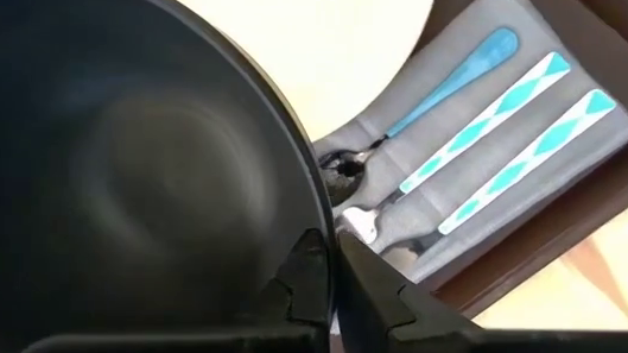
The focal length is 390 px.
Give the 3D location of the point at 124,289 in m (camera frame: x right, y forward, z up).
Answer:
(-0.075, 0.148, -0.045)

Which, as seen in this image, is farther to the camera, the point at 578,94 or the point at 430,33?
the point at 430,33

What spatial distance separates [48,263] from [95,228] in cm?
2.1

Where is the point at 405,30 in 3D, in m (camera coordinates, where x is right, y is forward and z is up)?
(0.057, 0.243, 0.091)

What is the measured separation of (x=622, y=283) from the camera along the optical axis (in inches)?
9.60

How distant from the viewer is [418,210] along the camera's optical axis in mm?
260

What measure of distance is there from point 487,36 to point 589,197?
116 mm

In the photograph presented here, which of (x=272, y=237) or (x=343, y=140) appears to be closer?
(x=272, y=237)

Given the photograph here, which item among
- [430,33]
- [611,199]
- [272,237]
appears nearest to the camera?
[272,237]

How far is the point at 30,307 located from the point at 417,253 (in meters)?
0.215

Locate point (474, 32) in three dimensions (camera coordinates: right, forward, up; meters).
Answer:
(0.101, 0.248, 0.091)

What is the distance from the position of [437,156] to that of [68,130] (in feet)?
0.684

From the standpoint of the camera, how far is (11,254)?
13.8 cm

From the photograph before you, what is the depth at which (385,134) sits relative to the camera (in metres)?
0.264

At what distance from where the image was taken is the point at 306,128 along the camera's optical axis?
261 millimetres

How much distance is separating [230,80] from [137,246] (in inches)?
3.18

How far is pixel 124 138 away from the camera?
5.68 inches

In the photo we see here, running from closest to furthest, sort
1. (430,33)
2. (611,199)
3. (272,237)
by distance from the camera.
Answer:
(272,237), (611,199), (430,33)

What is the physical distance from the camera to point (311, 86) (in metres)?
0.279

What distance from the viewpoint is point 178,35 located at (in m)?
0.114

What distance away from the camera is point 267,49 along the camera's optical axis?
0.948 ft

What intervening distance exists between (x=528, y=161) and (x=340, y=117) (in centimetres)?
12.0
